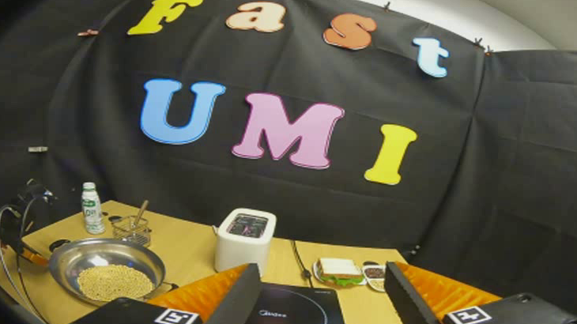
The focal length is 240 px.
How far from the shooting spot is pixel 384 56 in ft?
2.57

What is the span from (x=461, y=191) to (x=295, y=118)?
2.478ft

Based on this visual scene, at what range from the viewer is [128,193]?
2.841ft

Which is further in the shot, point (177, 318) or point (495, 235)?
point (495, 235)

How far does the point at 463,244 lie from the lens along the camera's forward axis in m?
0.74

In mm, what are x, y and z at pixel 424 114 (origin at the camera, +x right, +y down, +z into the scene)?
(520, -228, 813)

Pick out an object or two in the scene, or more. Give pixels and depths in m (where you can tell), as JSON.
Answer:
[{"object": "toaster", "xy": [242, 240], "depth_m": 0.486}, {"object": "pot", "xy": [76, 258]}, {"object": "sandwich", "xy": [337, 269], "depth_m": 0.545}]

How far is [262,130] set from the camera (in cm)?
82.5

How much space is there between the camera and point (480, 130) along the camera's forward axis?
0.78 m

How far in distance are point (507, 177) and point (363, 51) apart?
2.582 ft

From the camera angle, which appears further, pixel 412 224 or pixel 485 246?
pixel 412 224

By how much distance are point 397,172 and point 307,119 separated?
0.41 m

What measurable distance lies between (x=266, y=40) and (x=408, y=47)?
56.0 cm

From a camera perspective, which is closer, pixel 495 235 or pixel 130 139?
pixel 495 235

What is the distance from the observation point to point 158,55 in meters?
0.77

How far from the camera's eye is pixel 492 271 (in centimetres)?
54.2

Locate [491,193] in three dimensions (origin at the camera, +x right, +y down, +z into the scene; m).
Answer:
(0.789, 0.117, 0.672)

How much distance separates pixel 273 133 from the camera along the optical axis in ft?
2.71
